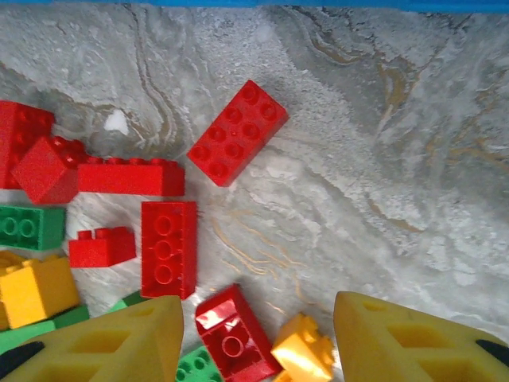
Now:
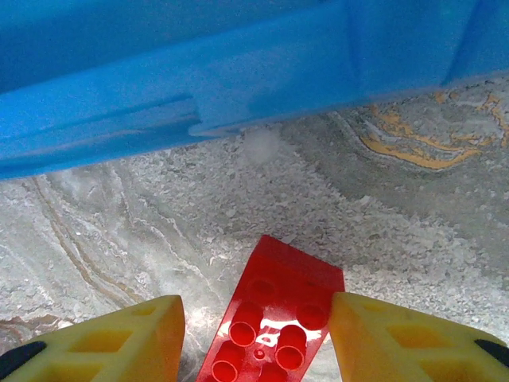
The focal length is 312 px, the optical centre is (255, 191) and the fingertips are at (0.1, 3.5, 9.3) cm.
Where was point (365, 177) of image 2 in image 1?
[308, 60]
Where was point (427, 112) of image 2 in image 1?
[344, 35]
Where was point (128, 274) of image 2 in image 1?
[168, 88]
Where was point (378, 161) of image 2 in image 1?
[317, 53]
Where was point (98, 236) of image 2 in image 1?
[160, 63]
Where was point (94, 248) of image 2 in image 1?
[155, 69]
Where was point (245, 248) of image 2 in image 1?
[238, 84]
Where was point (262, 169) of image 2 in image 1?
[261, 45]
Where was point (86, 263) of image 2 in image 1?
[147, 77]
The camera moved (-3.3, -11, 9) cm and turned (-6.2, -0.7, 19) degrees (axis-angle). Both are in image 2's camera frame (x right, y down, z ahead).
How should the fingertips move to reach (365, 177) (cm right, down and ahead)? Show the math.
In image 1: (308, 60)
Lens distortion: small
Without the rotation = (308, 60) rotated by (6.2, 0.7, -19) degrees = (261, 7)
Parallax in y = 7 - 177 = -170 px
Pixels from centre = 7 - 191 = -184 px
Depth = (focal length * move down - pixels from centre * move ahead) / parallax = (312 * (-11) - (-184) * 9) / (-170) = (-3432 - (-1656)) / (-170) = -1776 / (-170) = 10.4 cm
Right of the camera = (x - centre x) * depth / focal length = (365 - 255) * 10.4 / 312 = 3.7 cm
Down from the camera = (y - centre y) * depth / focal length = (177 - 191) * 10.4 / 312 = -0.5 cm
From the fingertips = (right, down, depth) - fingertips = (3.7, -0.5, 10.4) - (0.1, 3.5, 9.3) = (3.6, -4.0, 1.1) cm
Is that point where the fingertips would close? no
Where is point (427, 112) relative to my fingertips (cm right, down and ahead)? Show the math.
In image 1: (344, 35)
Lens distortion: small
Without the rotation = (344, 35) rotated by (6.2, 0.7, -19) degrees = (289, -33)
Parallax in y = -33 - 112 = -145 px
Pixels from centre = -33 - 191 = -224 px
Depth = (focal length * move down - pixels from centre * move ahead) / parallax = (312 * (-11) - (-224) * 9) / (-145) = (-3432 - (-2016)) / (-145) = -1416 / (-145) = 9.8 cm
Right of the camera = (x - centre x) * depth / focal length = (427 - 255) * 9.8 / 312 = 5.4 cm
Down from the camera = (y - centre y) * depth / focal length = (112 - 191) * 9.8 / 312 = -2.5 cm
From the fingertips = (right, down, depth) - fingertips = (5.4, -2.5, 9.8) - (0.1, 3.5, 9.3) = (5.3, -6.0, 0.5) cm
Is that point where the fingertips would close? no
